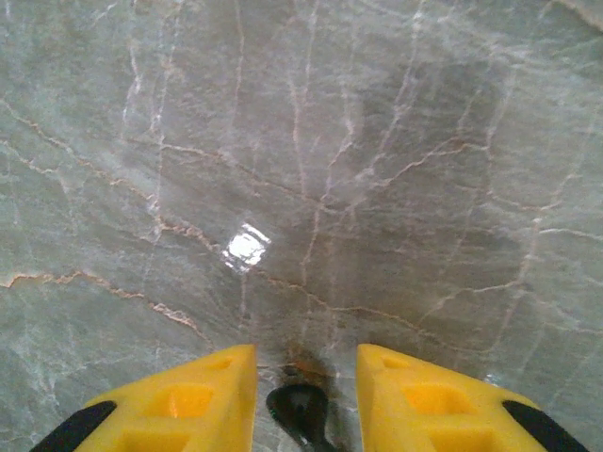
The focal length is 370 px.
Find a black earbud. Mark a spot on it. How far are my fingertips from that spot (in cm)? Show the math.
Where the fingertips would meet: at (306, 361), depth ~ 9.3 cm
Black earbud: at (299, 410), depth ~ 8.7 cm
Forward = object depth - fingertip depth = 8.7 - 9.3 = -0.6 cm
Right of the fingertips ~ -0.2 cm
Down from the fingertips ~ 0.9 cm
Straight-line distance = sqrt(forward**2 + right**2 + down**2) = sqrt((-0.6)**2 + (-0.2)**2 + 0.9**2) = 1.1 cm
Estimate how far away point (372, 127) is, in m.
0.078
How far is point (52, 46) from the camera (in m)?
0.096
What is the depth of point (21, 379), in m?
0.137
